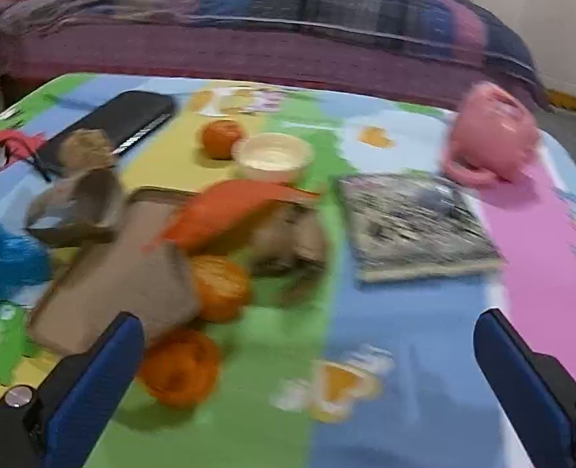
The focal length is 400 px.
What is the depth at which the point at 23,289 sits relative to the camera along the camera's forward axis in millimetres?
216

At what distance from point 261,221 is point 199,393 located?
4.07 inches

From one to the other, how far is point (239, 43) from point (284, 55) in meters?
0.139

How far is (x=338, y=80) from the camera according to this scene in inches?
41.25

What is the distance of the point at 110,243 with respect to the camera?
25.1cm

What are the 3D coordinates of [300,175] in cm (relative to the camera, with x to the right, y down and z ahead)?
(1.0, -4.6, 31.3)

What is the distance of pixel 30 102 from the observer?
44.2cm

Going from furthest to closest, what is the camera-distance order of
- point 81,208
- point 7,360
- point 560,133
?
point 560,133
point 81,208
point 7,360

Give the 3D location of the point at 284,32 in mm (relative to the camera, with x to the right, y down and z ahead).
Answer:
(-15, -553, 1006)

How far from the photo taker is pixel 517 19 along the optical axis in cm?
183.6

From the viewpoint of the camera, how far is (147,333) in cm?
16.4

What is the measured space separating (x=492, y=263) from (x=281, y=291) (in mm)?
136

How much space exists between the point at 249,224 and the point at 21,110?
40.9 cm

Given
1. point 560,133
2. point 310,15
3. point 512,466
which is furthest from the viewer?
point 560,133

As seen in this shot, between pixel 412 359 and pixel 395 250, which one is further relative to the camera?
pixel 395 250

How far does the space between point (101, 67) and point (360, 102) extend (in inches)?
45.34

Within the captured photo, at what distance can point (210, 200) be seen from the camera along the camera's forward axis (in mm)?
224

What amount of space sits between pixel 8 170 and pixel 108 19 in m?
1.059

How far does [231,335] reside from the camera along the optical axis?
206 millimetres

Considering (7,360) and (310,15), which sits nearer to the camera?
(7,360)

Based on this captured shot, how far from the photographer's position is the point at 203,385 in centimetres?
17.5

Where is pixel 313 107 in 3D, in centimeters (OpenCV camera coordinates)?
(2.7, -13.5, 41.2)

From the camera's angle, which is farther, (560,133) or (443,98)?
(560,133)
